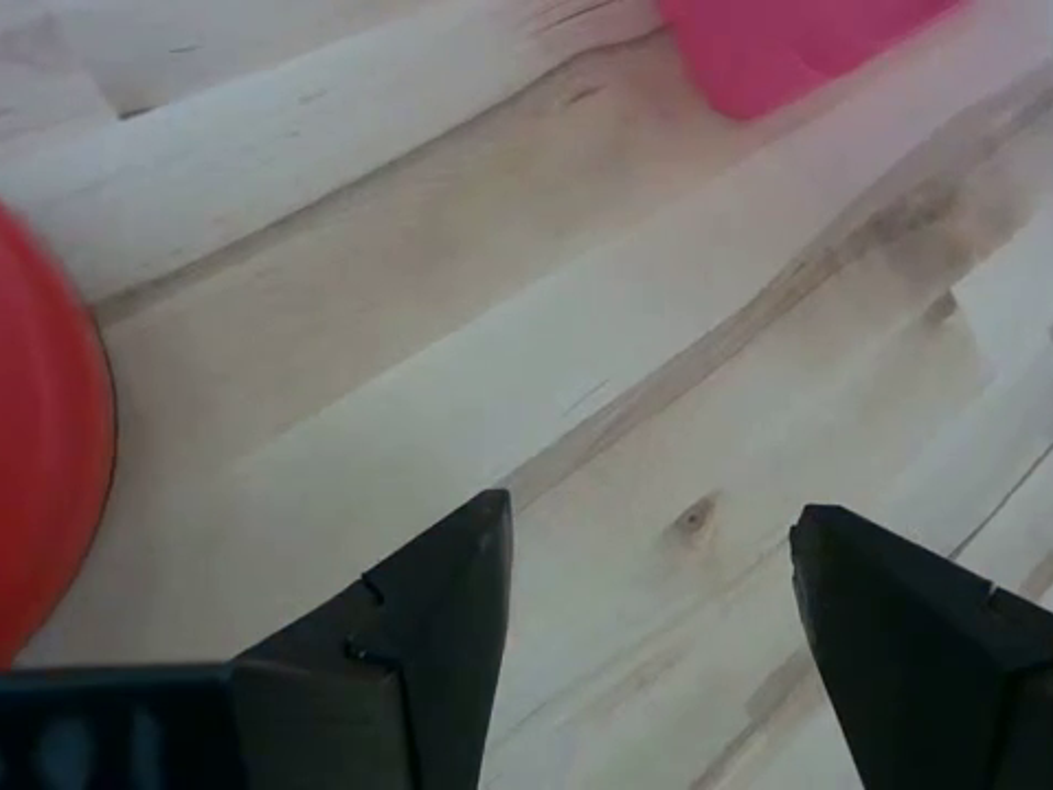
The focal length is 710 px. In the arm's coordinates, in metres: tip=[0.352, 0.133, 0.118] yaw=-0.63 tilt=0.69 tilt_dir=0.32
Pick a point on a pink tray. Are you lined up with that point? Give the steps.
Pink tray: at (768, 47)
Where the gripper would land, going straight down: (471, 534)
Gap right in the picture ≈ 0.075 m
Gap up in the picture ≈ 0.147 m
Picture right, in the arm's axes = (cos(yaw), sin(yaw)) = (cos(-0.63), sin(-0.63)) = (0.808, -0.589)
Picture up, in the arm's axes = (-sin(yaw), cos(yaw)) = (0.589, 0.808)
Move = gap right · picture right + gap up · picture up = 0.075 · (0.808, -0.589) + 0.147 · (0.589, 0.808) = (0.147, 0.075) m
New position = tip + move = (0.352, 0.133) + (0.147, 0.075) = (0.499, 0.208) m
Distance to move = √(0.147² + 0.075²) = 0.165 m
Lined up (within 0.02 m)? 0.165 ≥ 0.02, so no
